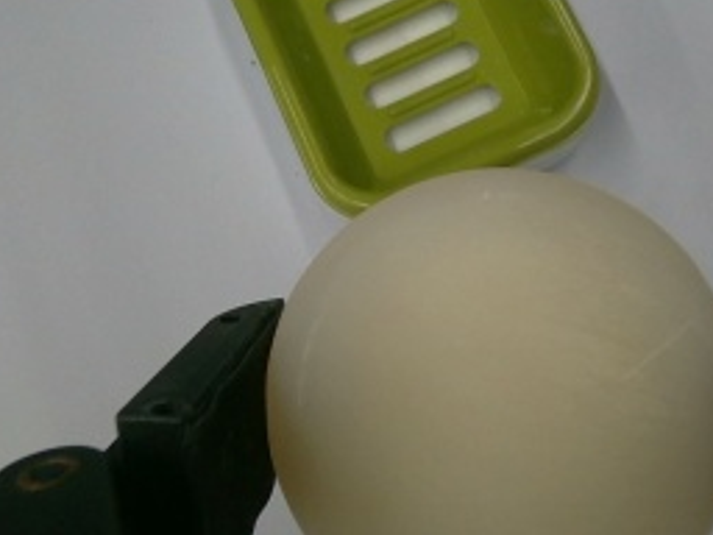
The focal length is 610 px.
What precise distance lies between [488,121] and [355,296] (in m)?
0.14

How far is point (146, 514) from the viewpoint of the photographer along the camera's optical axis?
68 mm

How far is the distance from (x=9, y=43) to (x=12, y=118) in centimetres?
3.1

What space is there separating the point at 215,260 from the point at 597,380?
177 millimetres

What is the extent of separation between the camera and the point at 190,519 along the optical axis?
0.221ft

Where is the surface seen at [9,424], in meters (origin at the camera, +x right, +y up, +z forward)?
(-0.124, -0.057, 0.232)

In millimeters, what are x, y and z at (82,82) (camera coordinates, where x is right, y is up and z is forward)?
(-103, 71, 248)

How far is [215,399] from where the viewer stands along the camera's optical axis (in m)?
0.07

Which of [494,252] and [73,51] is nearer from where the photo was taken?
[494,252]

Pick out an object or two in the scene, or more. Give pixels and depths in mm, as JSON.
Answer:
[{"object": "cream round soap", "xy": [505, 399], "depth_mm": 71}, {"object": "green soap dish", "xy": [427, 65], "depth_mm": 214}]

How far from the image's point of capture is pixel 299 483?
0.08 m

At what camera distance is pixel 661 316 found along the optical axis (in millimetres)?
72

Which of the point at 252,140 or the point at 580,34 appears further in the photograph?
the point at 252,140

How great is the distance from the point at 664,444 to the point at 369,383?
3.7 centimetres

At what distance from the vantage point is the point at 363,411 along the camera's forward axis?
0.08 m

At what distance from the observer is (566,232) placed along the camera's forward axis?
74 millimetres

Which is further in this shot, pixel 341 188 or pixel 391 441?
pixel 341 188

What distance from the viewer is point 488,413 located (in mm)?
71
